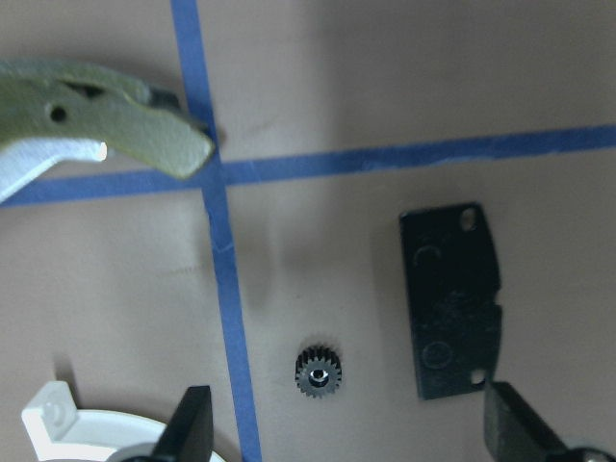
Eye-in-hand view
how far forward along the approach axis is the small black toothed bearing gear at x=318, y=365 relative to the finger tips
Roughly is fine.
~0.04 m
